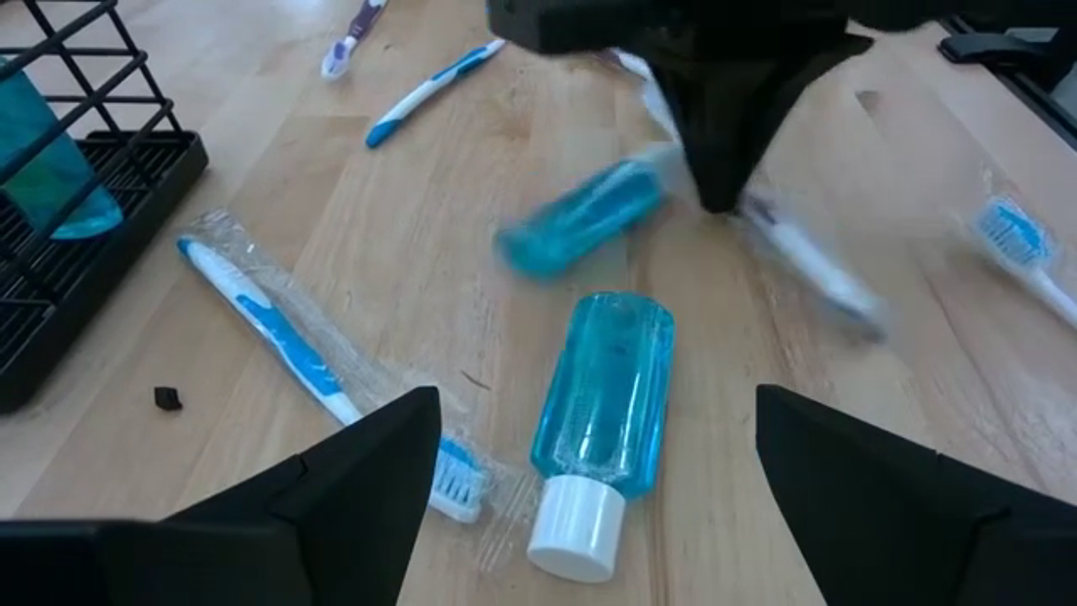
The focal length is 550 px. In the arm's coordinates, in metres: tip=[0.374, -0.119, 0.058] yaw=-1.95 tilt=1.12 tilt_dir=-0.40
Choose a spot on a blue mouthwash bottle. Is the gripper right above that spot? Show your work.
Blue mouthwash bottle: pixel (596, 446)
Where the gripper would land: (579, 498)
Offset right in the image ≈ 0.006 m
Offset up in the image ≈ 0.015 m
Image right, in the arm's axes = (cos(yaw), sin(yaw)) = (cos(-1.95), sin(-1.95)) = (-0.370, -0.929)
Image up, in the arm's axes = (-sin(yaw), cos(yaw)) = (0.929, -0.370)
Move = offset right × image right + offset up × image up = 0.006 × (-0.370, -0.929) + 0.015 × (0.929, -0.370) = (0.012, -0.011) m
Goal = tip + move = (0.374, -0.119) + (0.012, -0.011) = (0.386, -0.130) m
Length of the move = √(0.012² + (-0.011)²) = 0.016 m
Lined up (within 0.02 m)? 0.016 < 0.02, so yes
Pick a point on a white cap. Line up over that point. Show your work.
White cap: pixel (581, 510)
Where the gripper would land: (579, 498)
Offset right in the image ≈ 0.000 m
Offset up in the image ≈ -0.003 m
Image right, in the arm's axes = (cos(yaw), sin(yaw)) = (cos(-1.95), sin(-1.95)) = (-0.370, -0.929)
Image up, in the arm's axes = (-sin(yaw), cos(yaw)) = (0.929, -0.370)
Move = offset right × image right + offset up × image up = 0.000 × (-0.370, -0.929) + (-0.003) × (0.929, -0.370) = (-0.003, 0.001) m
Goal = tip + move = (0.374, -0.119) + (-0.003, 0.001) = (0.371, -0.118) m
Length of the move = √((-0.003)² + 0.001²) = 0.003 m
Lined up before the move (within 0.02 m)? 0.003 < 0.02, so yes
